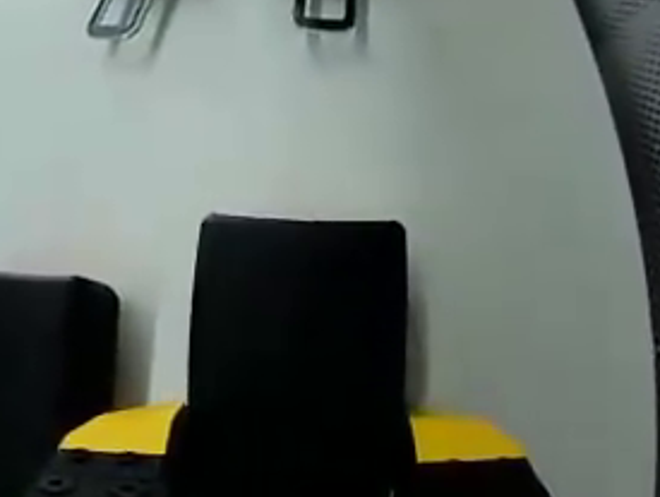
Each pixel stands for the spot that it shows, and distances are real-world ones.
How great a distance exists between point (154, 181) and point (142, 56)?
4.9cm

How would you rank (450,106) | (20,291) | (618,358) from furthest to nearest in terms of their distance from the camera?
(450,106) > (618,358) > (20,291)

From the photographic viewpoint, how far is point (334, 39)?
0.161 m

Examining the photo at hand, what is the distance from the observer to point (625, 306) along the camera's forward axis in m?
0.139

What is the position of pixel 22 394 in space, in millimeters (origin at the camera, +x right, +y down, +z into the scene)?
(-67, 36, 97)

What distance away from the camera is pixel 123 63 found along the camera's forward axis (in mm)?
154

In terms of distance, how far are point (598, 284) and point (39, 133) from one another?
0.184 m

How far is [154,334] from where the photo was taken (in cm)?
12.9

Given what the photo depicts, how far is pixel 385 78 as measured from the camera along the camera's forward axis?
6.19 inches

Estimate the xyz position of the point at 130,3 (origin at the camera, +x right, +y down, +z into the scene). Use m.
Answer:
(-0.073, -0.088, 0.160)

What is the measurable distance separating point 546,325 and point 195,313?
96mm

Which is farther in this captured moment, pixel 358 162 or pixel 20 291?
pixel 358 162

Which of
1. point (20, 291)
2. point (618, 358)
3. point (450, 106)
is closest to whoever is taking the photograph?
point (20, 291)

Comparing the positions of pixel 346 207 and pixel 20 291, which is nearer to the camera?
pixel 20 291

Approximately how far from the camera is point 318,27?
0.160m

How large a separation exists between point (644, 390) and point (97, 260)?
0.167m

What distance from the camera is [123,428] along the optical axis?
9.3 centimetres

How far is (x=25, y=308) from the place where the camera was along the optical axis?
10.2 centimetres

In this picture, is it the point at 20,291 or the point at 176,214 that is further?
the point at 176,214

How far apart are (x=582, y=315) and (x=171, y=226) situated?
4.79 inches

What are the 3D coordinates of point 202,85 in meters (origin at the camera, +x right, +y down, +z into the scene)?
(-0.041, -0.052, 0.153)

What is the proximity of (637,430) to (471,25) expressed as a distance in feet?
0.486

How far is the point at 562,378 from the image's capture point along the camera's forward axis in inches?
5.20
